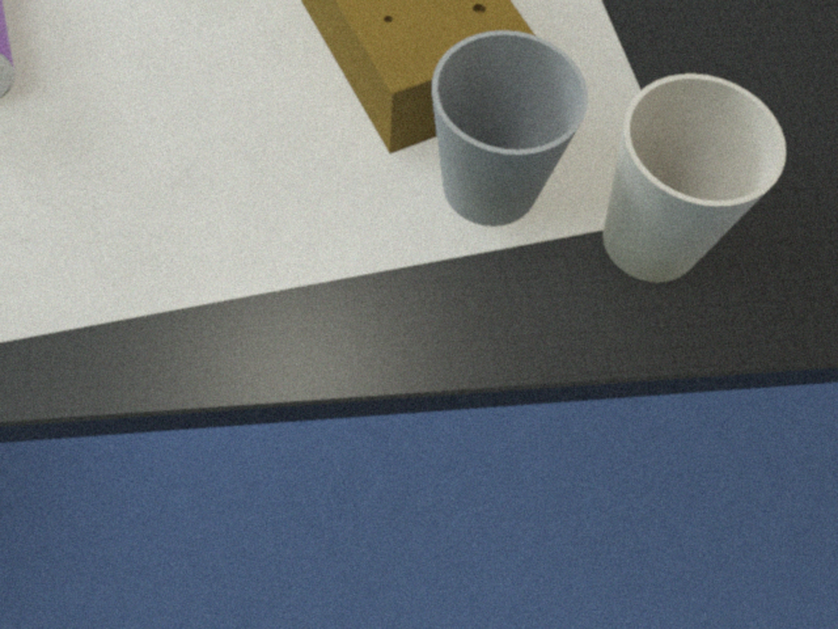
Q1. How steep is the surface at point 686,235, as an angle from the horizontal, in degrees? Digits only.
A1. 83

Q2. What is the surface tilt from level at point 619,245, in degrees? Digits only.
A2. 83

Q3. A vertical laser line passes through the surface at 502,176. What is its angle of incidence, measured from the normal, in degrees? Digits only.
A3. 82

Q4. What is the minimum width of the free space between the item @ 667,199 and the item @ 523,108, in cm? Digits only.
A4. 2.1

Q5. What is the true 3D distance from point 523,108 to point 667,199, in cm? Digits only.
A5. 12.8

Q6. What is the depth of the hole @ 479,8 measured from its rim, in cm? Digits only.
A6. 0.6

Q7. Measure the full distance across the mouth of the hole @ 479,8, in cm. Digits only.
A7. 0.8

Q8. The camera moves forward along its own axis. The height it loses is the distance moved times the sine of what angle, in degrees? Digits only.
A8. 63

